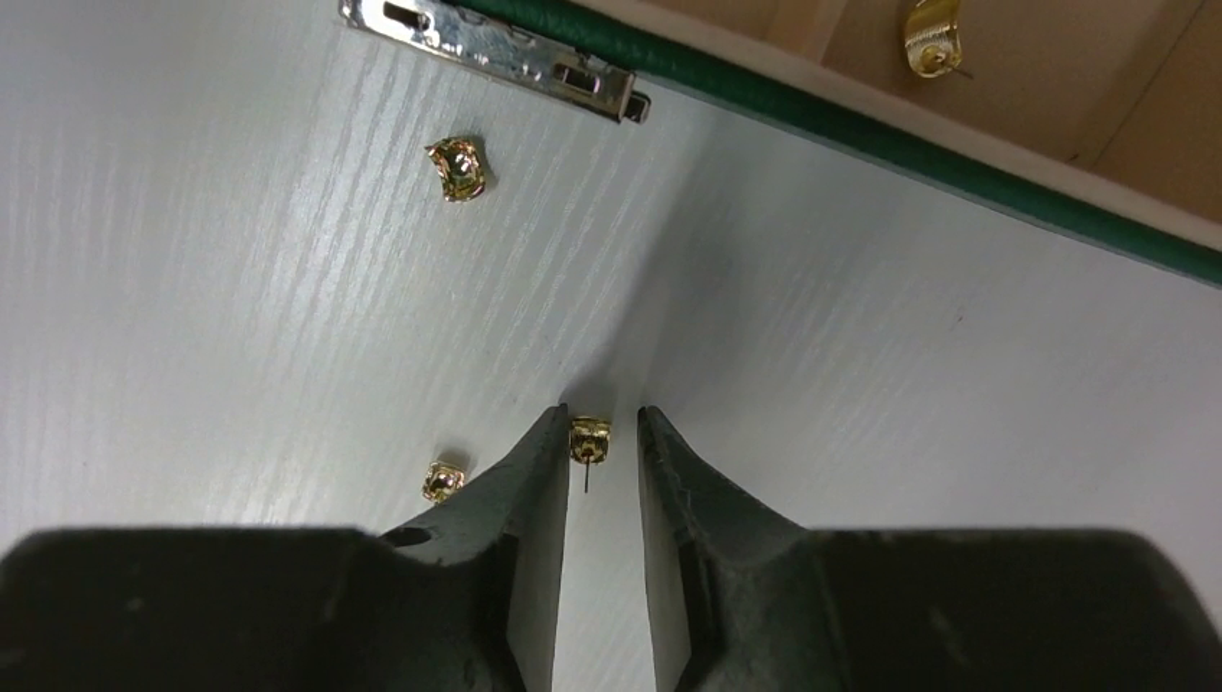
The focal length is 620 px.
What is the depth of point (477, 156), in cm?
12.6
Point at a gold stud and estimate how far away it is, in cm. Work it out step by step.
Pixel: (456, 154)
Edges: (447, 139), (470, 197)
Span in the image = sqrt((470 - 447)^2 + (197 - 139)^2) = 62 px
Real span: about 1.2 cm
Depth = focal length * real span / span in the image = 620 * 1.2 / 62 = 12.0 cm
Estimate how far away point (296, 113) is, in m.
0.125
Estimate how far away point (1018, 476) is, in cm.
15.6
